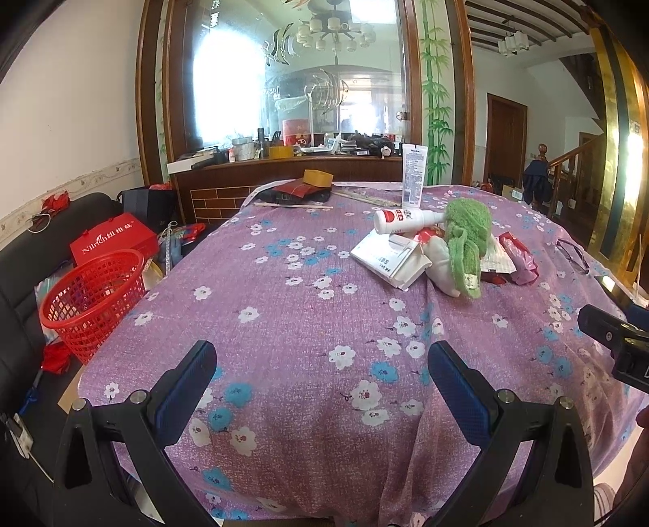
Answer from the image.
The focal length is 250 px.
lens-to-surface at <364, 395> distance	0.163 meters.
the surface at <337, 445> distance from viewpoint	0.126 meters.
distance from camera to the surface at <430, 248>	0.258 meters.
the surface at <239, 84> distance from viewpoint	1.031 meters.
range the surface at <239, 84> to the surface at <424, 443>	1.537 meters.
